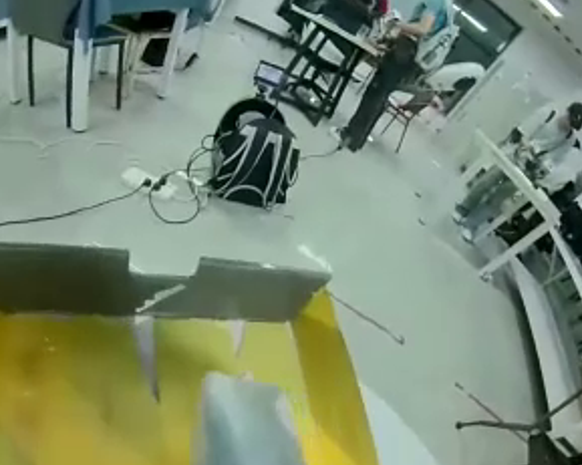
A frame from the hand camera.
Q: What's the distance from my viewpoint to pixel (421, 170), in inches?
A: Looks like 129.9in.
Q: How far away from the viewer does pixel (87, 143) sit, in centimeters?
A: Around 123.8cm.
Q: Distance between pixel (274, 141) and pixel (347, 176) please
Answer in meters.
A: Close to 1.037m.
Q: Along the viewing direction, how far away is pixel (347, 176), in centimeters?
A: Depth: 215.8cm.
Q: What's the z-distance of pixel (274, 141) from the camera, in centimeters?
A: I'd say 122.0cm.
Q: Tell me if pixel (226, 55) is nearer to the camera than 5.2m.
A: Yes.
